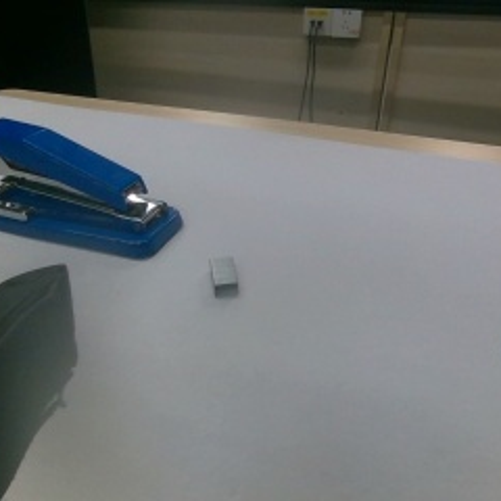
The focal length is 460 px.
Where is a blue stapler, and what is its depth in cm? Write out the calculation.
Location: (67, 199)
Edges: (64, 242), (85, 148)
Apparent size = sqrt((85 - 64)^2 + (242 - 148)^2) = 96 px
Real size: about 5.9 cm
Depth = focal length * real size / apparent size = 460 * 5.9 / 96 = 28.3 cm
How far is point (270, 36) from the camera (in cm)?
141.5
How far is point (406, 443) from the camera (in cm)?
16.6
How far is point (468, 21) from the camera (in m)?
1.259
